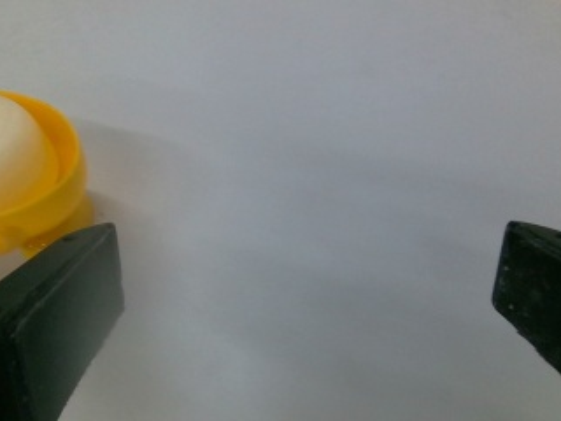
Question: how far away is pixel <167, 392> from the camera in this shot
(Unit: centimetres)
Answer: Somewhere near 15.2 centimetres.

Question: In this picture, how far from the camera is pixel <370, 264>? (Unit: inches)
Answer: Estimated at 7.0 inches.

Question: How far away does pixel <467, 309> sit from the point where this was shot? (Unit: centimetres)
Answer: Pixel <467, 309> sits about 16.2 centimetres away.

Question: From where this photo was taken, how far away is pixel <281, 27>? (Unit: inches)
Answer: The camera is 11.3 inches from pixel <281, 27>.

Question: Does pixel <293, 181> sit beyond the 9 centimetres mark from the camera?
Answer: Yes.

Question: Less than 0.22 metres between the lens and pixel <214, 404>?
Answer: Yes.

